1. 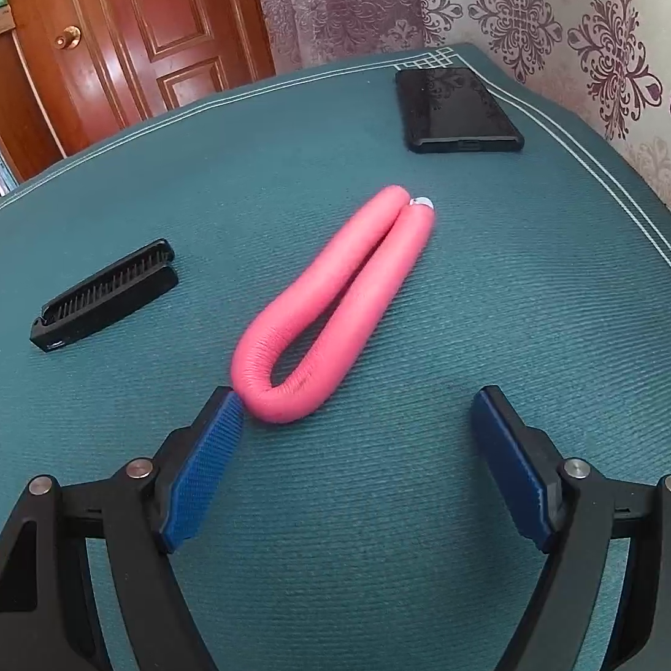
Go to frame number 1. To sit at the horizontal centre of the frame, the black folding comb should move right.
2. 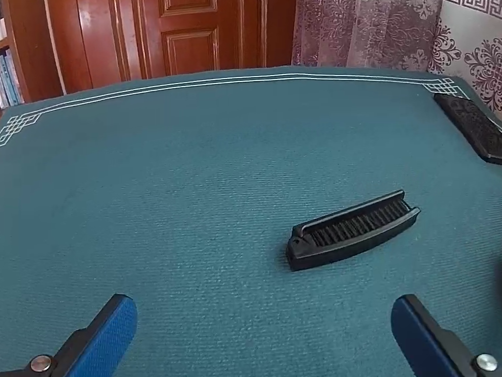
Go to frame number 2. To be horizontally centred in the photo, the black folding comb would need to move left.
